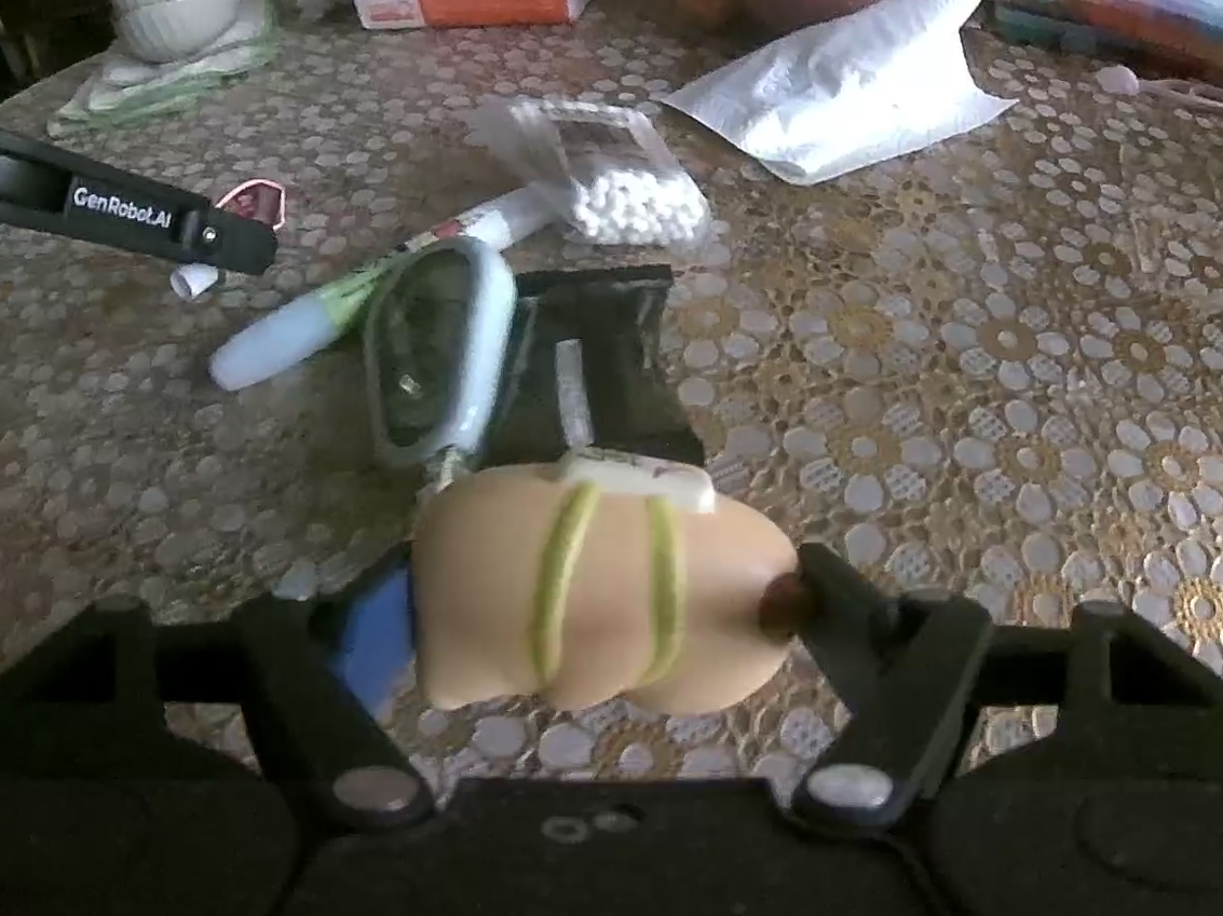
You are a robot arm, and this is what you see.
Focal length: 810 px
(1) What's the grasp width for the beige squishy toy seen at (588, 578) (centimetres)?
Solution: That'd be about 4.1 cm.
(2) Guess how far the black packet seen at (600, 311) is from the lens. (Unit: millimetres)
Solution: Maybe 225 mm.
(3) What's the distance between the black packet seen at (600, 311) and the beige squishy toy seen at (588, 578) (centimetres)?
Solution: Close to 11.5 cm.
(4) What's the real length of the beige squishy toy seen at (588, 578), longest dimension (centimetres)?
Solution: Roughly 5.9 cm at its longest.
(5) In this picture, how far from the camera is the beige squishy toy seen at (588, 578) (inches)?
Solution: 4.7 in.
